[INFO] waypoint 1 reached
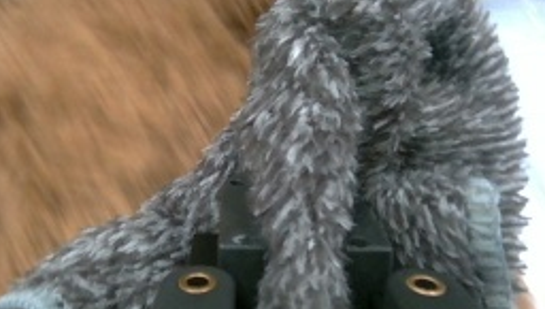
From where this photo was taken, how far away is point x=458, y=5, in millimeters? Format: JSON {"answer_mm": 102}
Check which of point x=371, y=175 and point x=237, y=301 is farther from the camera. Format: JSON {"answer": "point x=371, y=175"}
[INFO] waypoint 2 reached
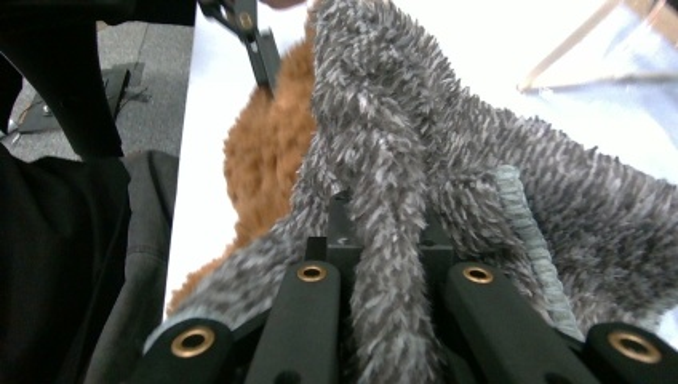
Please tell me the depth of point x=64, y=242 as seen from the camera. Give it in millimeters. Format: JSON {"answer_mm": 283}
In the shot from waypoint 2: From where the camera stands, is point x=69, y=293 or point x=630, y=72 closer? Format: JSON {"answer": "point x=69, y=293"}
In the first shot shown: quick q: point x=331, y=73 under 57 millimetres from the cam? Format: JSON {"answer": false}
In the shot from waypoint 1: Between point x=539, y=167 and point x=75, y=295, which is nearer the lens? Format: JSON {"answer": "point x=75, y=295"}
